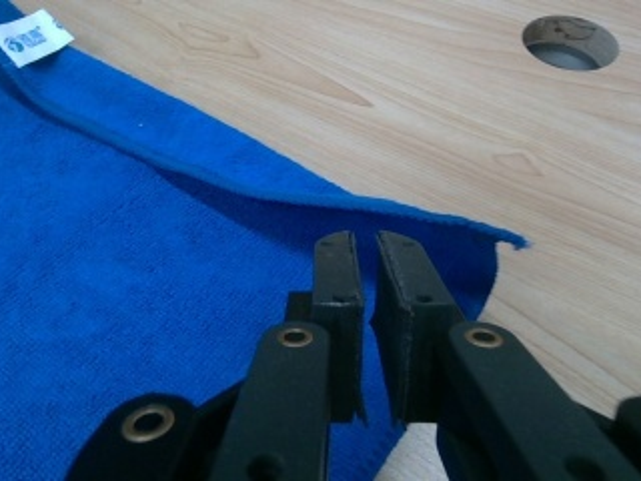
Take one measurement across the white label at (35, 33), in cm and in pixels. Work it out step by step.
Actual size ~ 3.2 cm
Opposite edges: (2, 49), (59, 23)
Apparent size = sqrt((59 - 2)**2 + (49 - 23)**2) = 63 px
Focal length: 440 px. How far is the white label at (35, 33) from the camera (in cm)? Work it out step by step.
Distance = focal length * actual size / apparent size = 440 * 3.2 / 63 = 22.3 cm
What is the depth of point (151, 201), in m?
0.19
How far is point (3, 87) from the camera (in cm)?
23.2
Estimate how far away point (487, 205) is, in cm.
18.0
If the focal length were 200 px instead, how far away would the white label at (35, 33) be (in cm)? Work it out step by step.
Distance = focal length * actual size / apparent size = 200 * 3.2 / 63 = 10.2 cm
